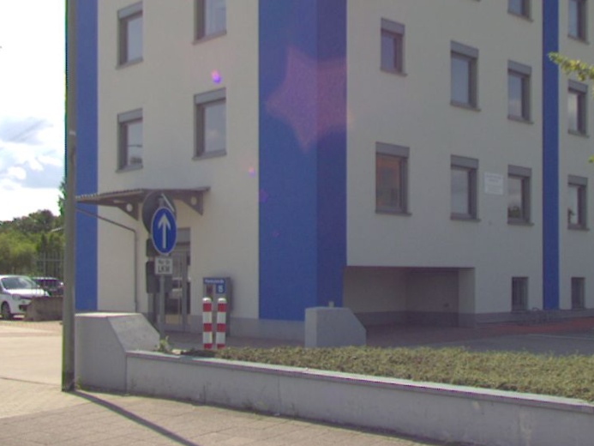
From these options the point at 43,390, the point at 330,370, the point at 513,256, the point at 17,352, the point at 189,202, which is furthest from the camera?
the point at 513,256

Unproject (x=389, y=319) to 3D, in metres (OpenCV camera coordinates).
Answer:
(2.75, 2.78, 25.22)

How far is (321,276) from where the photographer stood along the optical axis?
63.6 ft

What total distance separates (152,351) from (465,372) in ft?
13.3

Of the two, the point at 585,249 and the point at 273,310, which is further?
the point at 585,249

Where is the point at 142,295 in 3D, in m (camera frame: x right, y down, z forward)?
(-4.38, 2.01, 24.17)

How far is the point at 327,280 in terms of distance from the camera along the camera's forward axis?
769 inches

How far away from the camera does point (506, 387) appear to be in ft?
23.0

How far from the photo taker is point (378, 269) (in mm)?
24963

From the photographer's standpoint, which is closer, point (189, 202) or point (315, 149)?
point (315, 149)

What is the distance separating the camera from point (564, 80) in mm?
27606

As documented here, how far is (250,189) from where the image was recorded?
21.1 m

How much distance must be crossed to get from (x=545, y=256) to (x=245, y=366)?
63.6 feet

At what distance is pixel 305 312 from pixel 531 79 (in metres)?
11.5

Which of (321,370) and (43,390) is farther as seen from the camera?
(43,390)

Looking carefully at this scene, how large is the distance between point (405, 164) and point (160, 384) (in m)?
13.2

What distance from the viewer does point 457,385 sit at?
710 centimetres

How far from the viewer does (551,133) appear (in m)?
26.9

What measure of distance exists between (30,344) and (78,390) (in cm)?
880

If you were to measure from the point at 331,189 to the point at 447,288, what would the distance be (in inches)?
264

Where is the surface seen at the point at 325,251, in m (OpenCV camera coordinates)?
(0.66, 0.64, 19.52)

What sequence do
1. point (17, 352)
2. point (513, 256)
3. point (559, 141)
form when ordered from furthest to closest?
point (559, 141) → point (513, 256) → point (17, 352)

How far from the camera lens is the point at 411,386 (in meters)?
7.35
